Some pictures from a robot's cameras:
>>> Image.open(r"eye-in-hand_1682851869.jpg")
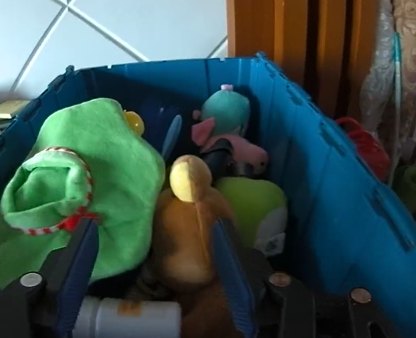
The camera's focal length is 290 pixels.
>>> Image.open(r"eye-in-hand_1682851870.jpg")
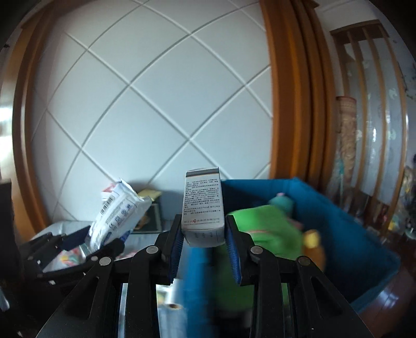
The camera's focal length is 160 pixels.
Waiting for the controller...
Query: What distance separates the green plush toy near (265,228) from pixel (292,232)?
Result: Around 60 millimeters
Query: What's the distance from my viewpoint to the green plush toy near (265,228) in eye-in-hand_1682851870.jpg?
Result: Around 272 millimeters
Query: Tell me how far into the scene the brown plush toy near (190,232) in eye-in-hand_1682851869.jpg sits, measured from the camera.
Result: Around 220 millimeters
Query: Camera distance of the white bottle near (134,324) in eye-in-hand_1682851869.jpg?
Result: Around 173 millimeters
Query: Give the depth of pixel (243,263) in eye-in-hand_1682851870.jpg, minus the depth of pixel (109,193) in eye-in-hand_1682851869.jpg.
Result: -159 millimeters
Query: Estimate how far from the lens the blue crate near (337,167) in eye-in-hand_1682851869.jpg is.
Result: Around 261 millimeters
